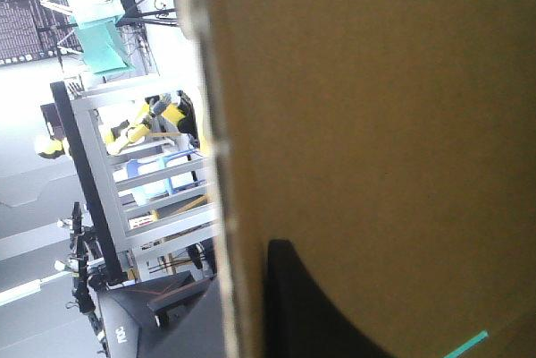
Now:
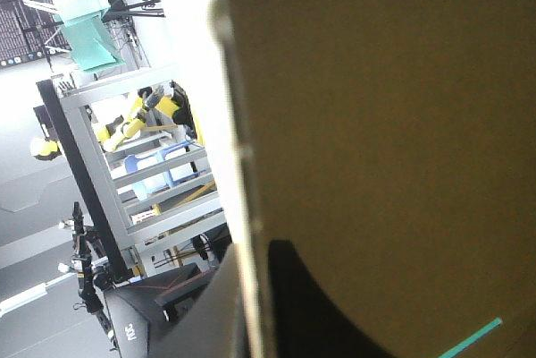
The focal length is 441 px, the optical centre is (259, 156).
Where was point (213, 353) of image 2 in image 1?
on the gripper
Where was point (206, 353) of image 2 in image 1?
on the gripper
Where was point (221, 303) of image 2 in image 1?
on the gripper
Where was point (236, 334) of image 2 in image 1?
on the gripper
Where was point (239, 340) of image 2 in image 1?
on the gripper
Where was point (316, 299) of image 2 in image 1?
on the gripper
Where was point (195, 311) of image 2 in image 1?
on the gripper
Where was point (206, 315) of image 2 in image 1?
on the gripper
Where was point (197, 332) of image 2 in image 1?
on the gripper
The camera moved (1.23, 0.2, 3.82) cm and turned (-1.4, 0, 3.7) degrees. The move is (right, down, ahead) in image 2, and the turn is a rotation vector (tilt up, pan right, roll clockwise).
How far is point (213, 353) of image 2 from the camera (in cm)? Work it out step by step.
In image 1: it moves with the camera, so can't triangulate
Depth ≈ 6.8 cm
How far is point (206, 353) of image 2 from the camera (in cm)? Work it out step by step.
In image 1: it moves with the camera, so can't triangulate
Depth ≈ 6.8 cm
